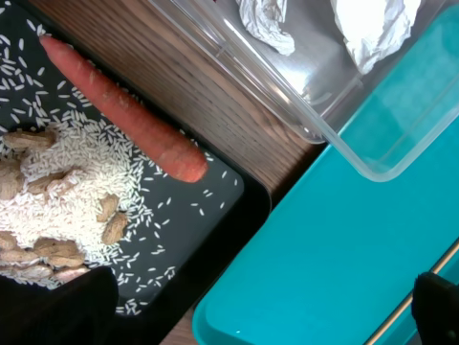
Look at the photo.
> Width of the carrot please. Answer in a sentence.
I'd put it at 2.1 centimetres.
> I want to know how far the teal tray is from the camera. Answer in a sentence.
Its depth is about 34.1 centimetres.
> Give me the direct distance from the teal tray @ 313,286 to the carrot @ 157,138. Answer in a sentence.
They're about 23.3 centimetres apart.
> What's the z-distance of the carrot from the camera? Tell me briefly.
21.1 centimetres from the camera.
